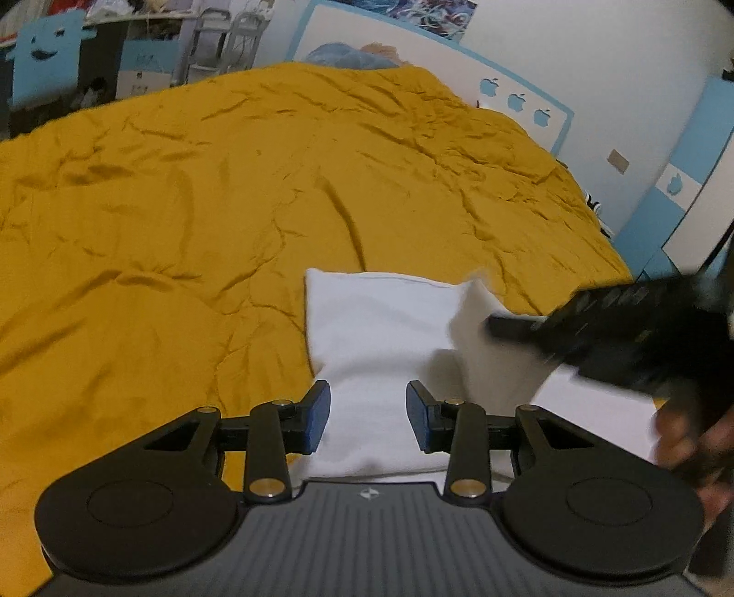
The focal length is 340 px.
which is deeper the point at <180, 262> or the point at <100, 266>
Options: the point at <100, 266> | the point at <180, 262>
the point at <180, 262>
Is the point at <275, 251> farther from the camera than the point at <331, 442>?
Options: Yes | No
Yes
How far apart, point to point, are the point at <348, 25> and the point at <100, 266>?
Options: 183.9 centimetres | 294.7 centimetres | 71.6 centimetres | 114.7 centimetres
183.9 centimetres
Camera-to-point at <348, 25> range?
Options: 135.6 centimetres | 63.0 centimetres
135.6 centimetres
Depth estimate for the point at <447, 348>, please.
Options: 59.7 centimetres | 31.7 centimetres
31.7 centimetres
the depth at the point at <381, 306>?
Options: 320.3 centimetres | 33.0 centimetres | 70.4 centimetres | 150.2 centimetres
33.0 centimetres
